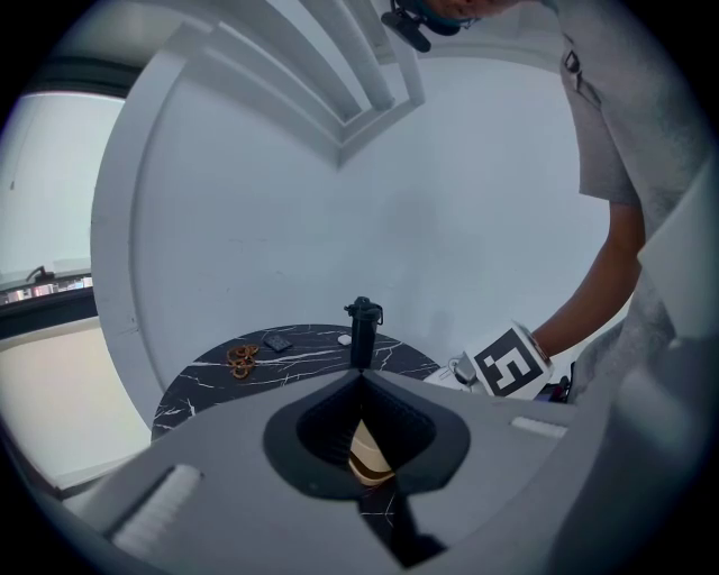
Compared with point (291,183), is point (208,288) closer to the camera? Yes or no?
Yes.
Distance between point (296,173) and point (378,135) please
Roughly 55.8 centimetres.
is point (378,135) closer than 35 centimetres to the camera
Yes or no?
No.
Is point (403,202) farther from the camera than point (296,173), or is it the other way around?
Point (403,202).
From point (291,183), how far is point (208,288)?
Roughly 54.8 centimetres.
Compared with point (440,237), is point (497,362) closer to the camera? Yes or no?
Yes.
